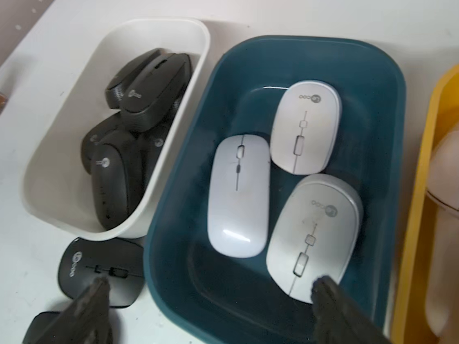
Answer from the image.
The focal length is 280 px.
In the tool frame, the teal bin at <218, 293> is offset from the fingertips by 0.005 metres right, 0.137 metres down and 0.095 metres forward.
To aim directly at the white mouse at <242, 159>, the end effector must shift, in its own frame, down.
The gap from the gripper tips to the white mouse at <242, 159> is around 0.177 metres.
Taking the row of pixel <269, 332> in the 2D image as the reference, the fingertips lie above it.
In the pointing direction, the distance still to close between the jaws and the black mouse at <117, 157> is 0.169 metres.
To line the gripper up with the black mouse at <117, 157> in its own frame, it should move 0.094 metres left and 0.053 metres down.
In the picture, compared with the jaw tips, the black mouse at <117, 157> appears higher.
